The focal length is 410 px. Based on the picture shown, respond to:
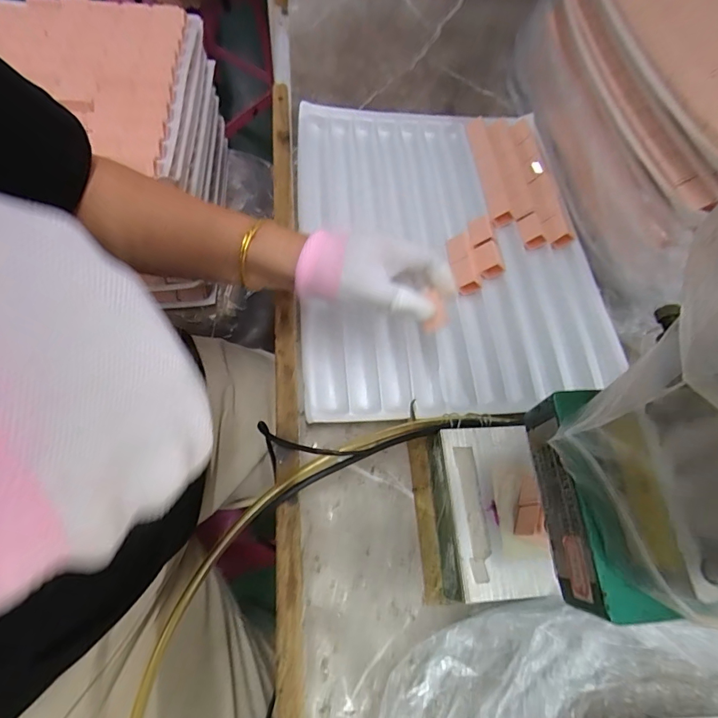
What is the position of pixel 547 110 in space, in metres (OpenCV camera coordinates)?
(0.238, -0.314, 0.518)

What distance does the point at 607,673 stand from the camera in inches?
11.61

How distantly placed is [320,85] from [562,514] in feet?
2.084

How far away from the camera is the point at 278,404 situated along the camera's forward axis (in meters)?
0.344

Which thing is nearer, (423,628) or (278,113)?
(423,628)

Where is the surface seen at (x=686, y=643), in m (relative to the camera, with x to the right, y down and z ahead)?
(0.220, 0.191, 0.276)

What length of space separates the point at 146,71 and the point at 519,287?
50.4cm

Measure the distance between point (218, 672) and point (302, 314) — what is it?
1.099 ft

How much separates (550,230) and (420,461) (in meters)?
0.306

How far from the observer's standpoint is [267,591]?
84.5cm

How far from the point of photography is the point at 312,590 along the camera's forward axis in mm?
318

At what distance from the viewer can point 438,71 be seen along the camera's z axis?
0.640m

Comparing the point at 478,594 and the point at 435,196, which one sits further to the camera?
the point at 435,196

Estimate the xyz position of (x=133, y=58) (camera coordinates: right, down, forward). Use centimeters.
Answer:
(-26.9, -35.9, 48.9)

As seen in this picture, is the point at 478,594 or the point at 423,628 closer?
the point at 478,594

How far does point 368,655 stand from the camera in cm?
30.4

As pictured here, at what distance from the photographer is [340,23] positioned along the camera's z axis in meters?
0.630

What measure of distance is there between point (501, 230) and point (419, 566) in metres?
0.372

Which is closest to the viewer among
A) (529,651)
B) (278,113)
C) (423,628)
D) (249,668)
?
(529,651)

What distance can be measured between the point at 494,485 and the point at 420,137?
1.462 feet

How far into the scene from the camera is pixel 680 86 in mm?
373

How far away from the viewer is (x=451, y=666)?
29.5 centimetres

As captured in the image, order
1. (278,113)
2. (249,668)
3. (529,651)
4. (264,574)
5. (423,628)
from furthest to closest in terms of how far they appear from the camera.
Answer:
1. (264,574)
2. (278,113)
3. (249,668)
4. (423,628)
5. (529,651)
